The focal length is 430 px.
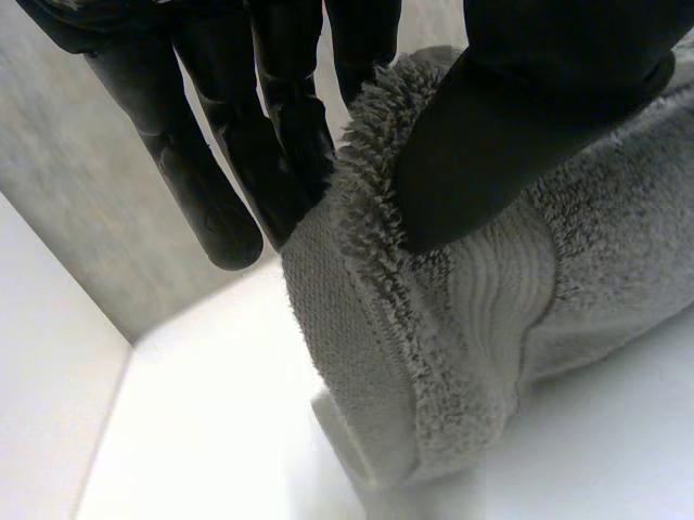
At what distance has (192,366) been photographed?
58.6 centimetres

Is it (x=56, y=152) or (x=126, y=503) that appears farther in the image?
(x=56, y=152)

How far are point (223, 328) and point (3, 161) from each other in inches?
16.61

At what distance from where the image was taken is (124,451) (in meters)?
0.486

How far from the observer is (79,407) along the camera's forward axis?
1.778ft

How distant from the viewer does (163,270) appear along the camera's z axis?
75.9 cm

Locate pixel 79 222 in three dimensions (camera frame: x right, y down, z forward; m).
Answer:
(-0.444, -0.068, 0.699)

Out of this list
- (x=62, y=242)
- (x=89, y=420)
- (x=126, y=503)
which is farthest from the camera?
(x=62, y=242)

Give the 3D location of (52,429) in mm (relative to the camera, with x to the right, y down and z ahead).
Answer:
(-339, 191, 483)

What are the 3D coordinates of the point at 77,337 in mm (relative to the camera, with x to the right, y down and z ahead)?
(-402, 110, 627)

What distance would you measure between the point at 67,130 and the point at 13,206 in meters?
0.148

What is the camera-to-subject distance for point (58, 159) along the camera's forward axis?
66.2 centimetres

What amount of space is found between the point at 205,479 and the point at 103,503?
0.131 meters

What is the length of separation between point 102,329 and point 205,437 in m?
0.376

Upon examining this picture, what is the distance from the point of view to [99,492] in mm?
442

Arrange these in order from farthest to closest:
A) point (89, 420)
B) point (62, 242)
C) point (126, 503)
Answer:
1. point (62, 242)
2. point (89, 420)
3. point (126, 503)

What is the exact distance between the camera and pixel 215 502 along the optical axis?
35.3cm

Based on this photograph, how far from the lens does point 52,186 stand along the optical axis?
67.2 cm

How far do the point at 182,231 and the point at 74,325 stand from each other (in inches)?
8.78

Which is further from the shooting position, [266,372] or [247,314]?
[247,314]

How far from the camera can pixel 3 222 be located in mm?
617

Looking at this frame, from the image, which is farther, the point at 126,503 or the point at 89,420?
the point at 89,420

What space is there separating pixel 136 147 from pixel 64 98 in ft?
0.382
